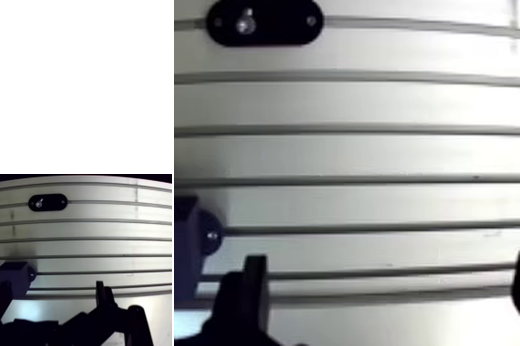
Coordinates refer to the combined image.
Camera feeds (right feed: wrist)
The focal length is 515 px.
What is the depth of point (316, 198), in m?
0.50
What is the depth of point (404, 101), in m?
0.47
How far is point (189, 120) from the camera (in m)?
0.47
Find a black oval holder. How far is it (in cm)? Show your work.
Pixel: (265, 21)
Edge pixels: (203, 23), (322, 20)
Size in pixels = √((322 - 203)² + (23 - 20)²) = 119 px
Real size ≈ 10.5 cm
Distance = focal length · real size / size in pixels = 515 · 10.5 / 119 = 45.4 cm
